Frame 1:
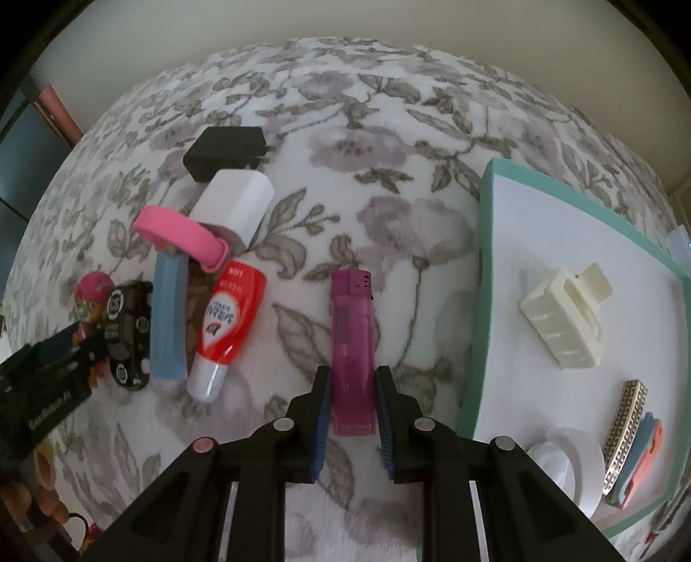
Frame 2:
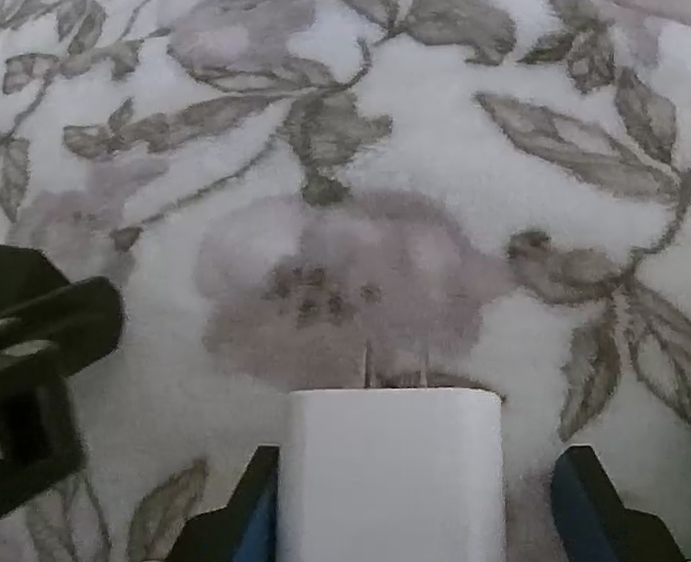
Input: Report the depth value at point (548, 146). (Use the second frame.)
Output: The camera is separated from point (548, 146) by 152 millimetres.
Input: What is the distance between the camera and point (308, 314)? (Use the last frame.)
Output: In camera coordinates, point (308, 314) has a depth of 144 millimetres.
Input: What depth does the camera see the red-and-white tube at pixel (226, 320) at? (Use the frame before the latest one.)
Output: The depth at the red-and-white tube at pixel (226, 320) is 119 millimetres.
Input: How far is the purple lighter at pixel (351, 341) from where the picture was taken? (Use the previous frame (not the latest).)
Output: Relative to the camera, the purple lighter at pixel (351, 341) sits at a depth of 120 millimetres.
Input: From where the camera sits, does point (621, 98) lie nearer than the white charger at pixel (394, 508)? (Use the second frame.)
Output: no
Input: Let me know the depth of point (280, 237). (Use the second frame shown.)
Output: The distance between the lens and point (280, 237) is 155 millimetres.
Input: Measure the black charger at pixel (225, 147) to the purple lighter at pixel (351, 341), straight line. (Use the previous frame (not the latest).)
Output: In the real scene, the black charger at pixel (225, 147) and the purple lighter at pixel (351, 341) are separated by 156 millimetres, point to point.
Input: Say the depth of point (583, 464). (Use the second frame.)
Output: The distance from the camera to point (583, 464) is 103 millimetres.
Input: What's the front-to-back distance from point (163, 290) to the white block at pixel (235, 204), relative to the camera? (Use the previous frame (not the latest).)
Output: The difference in camera distance, the white block at pixel (235, 204) minus point (163, 290), is 22 millimetres.
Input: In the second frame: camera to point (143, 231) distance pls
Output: The distance between the camera and point (143, 231) comes out to 165 millimetres.
